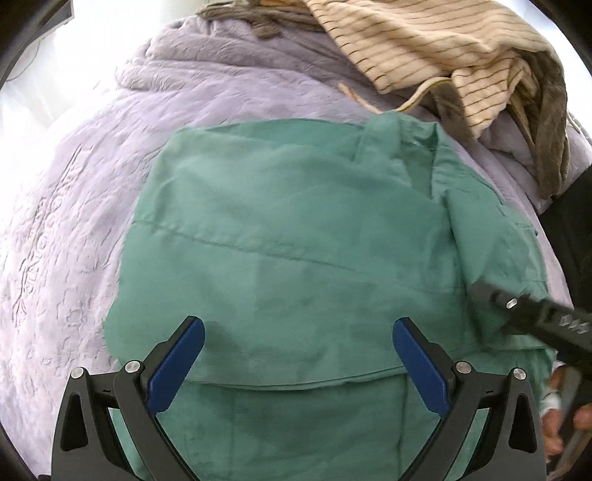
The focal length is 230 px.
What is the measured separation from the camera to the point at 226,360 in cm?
13.3

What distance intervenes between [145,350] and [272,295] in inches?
3.96

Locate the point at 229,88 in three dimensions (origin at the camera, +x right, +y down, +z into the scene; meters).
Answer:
(-0.098, -0.245, 0.268)

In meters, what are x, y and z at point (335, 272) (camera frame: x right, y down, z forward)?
(0.031, 0.016, 0.175)

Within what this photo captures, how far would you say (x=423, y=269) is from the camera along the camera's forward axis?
0.618ft

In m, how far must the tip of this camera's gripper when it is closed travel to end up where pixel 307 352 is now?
0.04

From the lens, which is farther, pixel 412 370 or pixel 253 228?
pixel 253 228

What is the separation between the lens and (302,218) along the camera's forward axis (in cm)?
18.1

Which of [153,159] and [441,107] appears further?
[441,107]

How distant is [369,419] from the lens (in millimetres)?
136

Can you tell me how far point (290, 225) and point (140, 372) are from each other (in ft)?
0.47

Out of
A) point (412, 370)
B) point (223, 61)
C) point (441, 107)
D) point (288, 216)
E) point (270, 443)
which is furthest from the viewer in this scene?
point (223, 61)

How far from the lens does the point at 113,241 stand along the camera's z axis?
0.497ft

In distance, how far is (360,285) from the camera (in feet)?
0.58

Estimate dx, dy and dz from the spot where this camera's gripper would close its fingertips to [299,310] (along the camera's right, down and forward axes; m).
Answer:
(0.004, 0.007, 0.027)

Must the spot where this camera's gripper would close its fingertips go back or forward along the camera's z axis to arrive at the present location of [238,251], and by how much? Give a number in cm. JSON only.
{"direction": "forward", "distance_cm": 3.0}

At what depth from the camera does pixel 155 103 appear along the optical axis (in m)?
0.25

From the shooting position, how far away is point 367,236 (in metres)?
0.19

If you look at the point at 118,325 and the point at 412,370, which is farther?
the point at 118,325

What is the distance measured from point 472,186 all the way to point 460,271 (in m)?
0.15

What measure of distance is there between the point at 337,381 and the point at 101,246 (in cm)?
22.5

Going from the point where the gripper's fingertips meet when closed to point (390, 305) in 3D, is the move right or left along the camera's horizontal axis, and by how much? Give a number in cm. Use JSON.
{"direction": "right", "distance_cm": 8.0}

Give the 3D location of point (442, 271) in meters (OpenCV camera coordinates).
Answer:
(0.145, 0.020, 0.189)

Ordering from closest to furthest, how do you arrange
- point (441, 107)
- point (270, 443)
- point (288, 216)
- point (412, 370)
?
point (412, 370)
point (270, 443)
point (288, 216)
point (441, 107)

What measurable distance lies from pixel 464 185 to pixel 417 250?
0.15 m

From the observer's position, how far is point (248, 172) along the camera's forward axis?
18.7 centimetres

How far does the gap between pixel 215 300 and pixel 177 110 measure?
0.27 m
